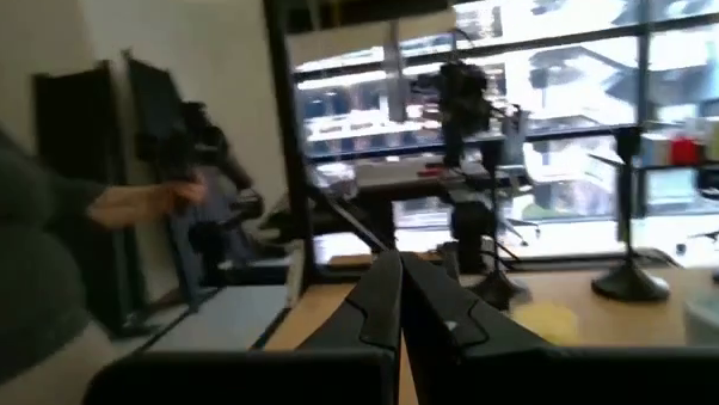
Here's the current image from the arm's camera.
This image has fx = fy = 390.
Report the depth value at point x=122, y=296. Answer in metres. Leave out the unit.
2.62
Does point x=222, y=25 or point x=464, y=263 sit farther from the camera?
point x=222, y=25
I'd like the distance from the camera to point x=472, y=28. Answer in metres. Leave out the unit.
3.57
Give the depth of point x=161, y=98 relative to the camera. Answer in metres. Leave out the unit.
3.03
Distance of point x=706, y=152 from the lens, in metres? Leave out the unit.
1.97
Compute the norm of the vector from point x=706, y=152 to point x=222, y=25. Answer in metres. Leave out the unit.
3.74
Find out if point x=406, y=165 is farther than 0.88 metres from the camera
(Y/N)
Y.
